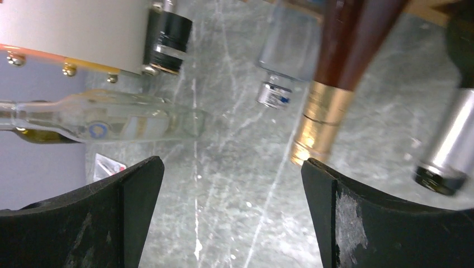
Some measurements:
[request] If the camera were focused on the labelled bottle located at (290, 49), would switching to the dark bottle located at (445, 167) mean focusing nearer?
1) yes 2) no
[reply] 1) yes
[request] A guess about which side of the wine bottle located at (99, 115) the labelled bottle located at (290, 49) is on turned out correct. Which side was guessed, left or right?
1) right 2) left
[reply] 1) right
[request] To increase the gap between the labelled bottle located at (290, 49) and the wine bottle located at (99, 115) by moving only the labelled bottle located at (290, 49), do I sweep it right or left in the image?
1) right 2) left
[reply] 1) right
[request] A robot ignoring depth compares the image sizes of the wine bottle located at (99, 115) and the labelled bottle located at (290, 49). Would it overestimate or underestimate the true size of the labelled bottle located at (290, 49) relative to the wine bottle located at (99, 115)?
1) underestimate 2) overestimate
[reply] 2) overestimate
[request] Suppose you list the objects from nearest to farthest relative to the camera. Is the wine bottle located at (99, 115) listed earlier than the dark bottle located at (445, 167)?
1) no 2) yes
[reply] 1) no
